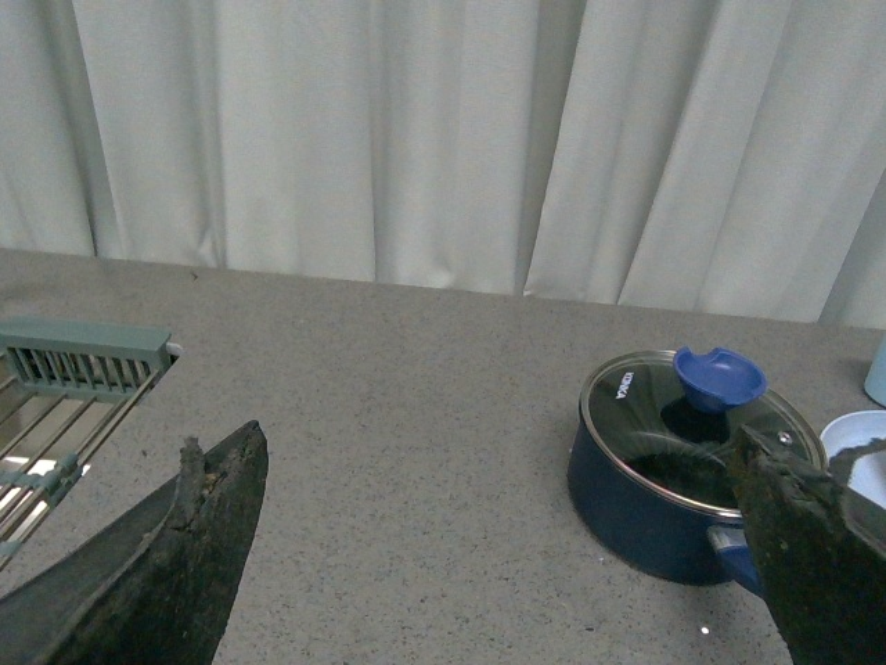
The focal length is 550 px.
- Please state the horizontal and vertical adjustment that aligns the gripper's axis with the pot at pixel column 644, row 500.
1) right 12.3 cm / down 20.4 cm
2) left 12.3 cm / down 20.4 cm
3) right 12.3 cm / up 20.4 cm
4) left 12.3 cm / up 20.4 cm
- 1
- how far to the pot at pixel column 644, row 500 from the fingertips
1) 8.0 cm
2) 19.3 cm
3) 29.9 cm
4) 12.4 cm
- 3
